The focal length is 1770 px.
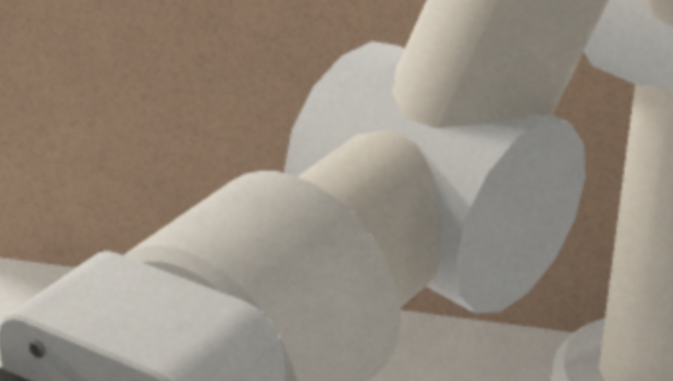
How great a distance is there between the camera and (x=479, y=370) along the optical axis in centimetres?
75.2

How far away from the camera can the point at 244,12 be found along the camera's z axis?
0.720 meters

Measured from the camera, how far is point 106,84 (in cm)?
75.0

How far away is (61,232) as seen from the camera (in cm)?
79.7

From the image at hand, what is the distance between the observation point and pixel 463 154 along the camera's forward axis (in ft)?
1.730

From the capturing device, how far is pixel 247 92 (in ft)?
2.427

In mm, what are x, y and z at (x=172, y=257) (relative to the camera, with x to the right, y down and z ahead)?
(-43, 18, 468)

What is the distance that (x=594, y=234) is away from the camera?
747mm

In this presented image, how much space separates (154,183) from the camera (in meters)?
0.773

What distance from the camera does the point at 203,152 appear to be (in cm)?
76.0
